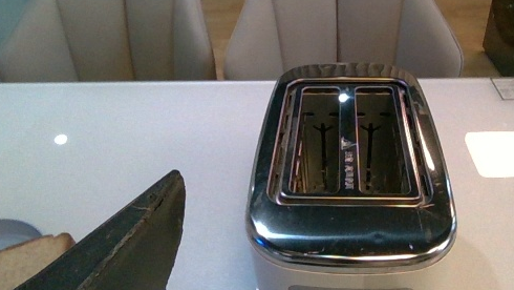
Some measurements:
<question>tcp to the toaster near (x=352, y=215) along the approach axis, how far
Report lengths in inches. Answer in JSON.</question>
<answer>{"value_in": 4.9}</answer>
